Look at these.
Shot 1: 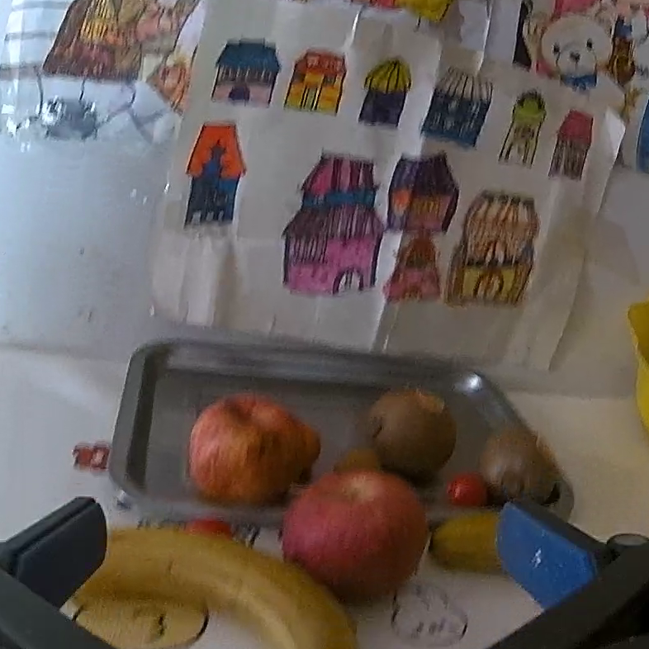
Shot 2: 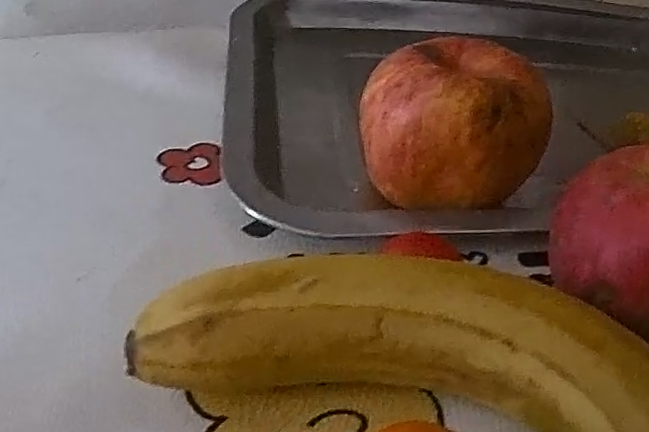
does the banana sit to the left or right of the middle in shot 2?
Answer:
Right.
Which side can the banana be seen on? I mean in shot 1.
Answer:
Right.
